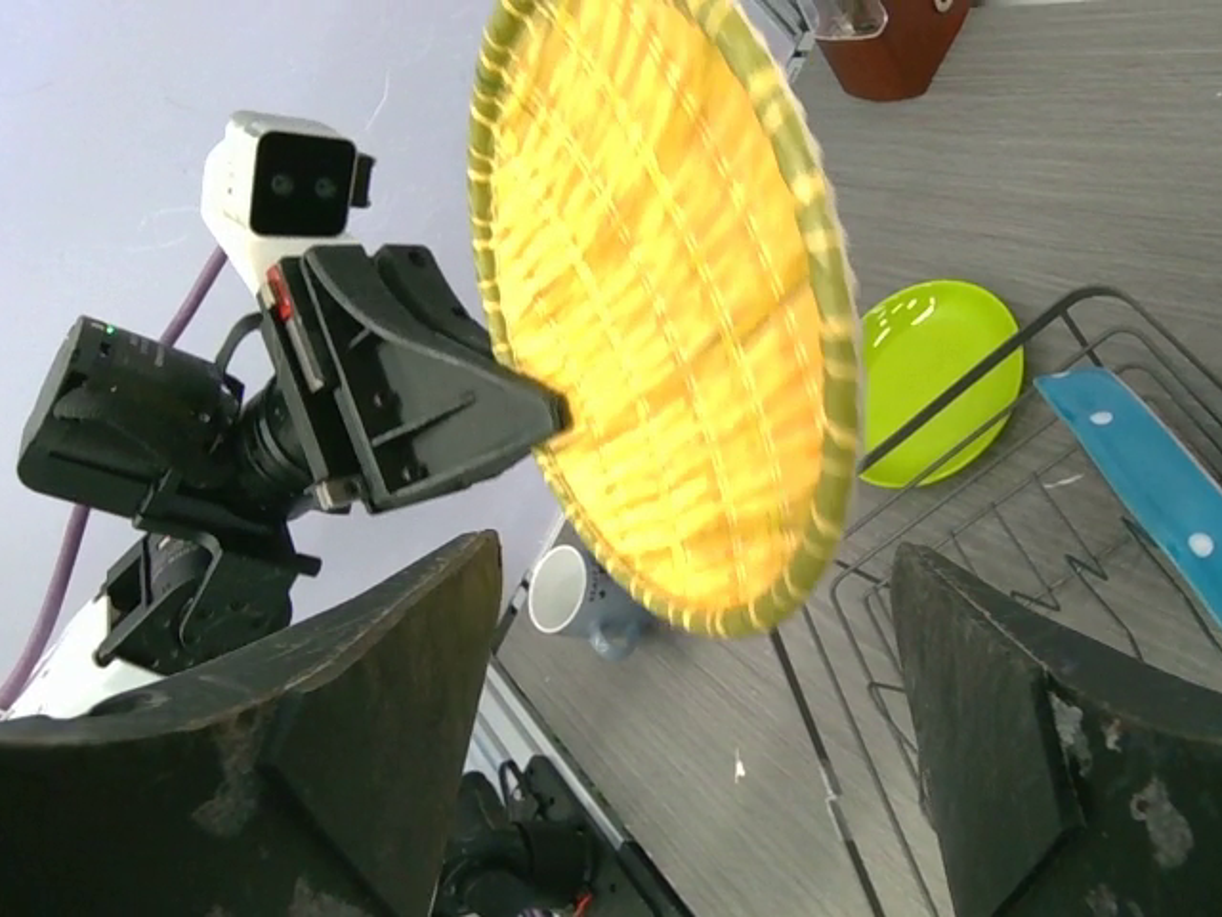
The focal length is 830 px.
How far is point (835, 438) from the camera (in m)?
0.16
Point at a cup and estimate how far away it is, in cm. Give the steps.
Position in the image: (581, 606)
Edge pixels: (537, 565), (629, 654)
Apparent span = sqrt((629 - 537)^2 + (654 - 565)^2) = 128 px
True span ≈ 10.3 cm
Distance from the camera = focal length * true span / apparent span = 830 * 10.3 / 128 = 66.8 cm
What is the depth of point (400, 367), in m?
0.30
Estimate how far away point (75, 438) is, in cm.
31.9
